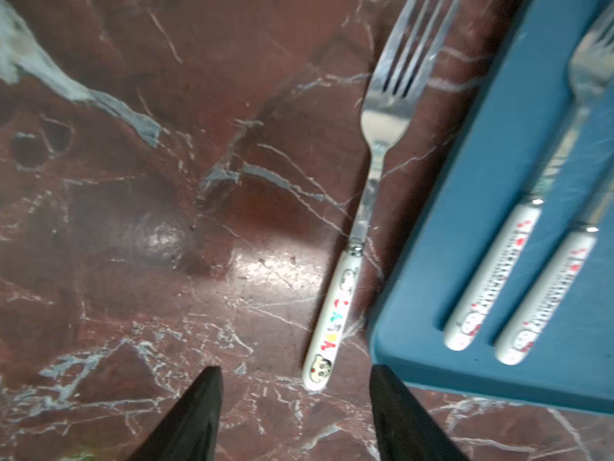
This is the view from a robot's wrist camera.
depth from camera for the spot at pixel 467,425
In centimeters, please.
20.9 centimeters

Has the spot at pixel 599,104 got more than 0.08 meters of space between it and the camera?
Yes

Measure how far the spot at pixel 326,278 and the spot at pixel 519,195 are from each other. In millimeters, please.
104 millimeters

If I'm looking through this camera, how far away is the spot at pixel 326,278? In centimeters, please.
13.7 centimeters

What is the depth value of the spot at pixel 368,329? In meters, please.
0.143 meters

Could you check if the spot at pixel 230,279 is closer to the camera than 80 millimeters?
No

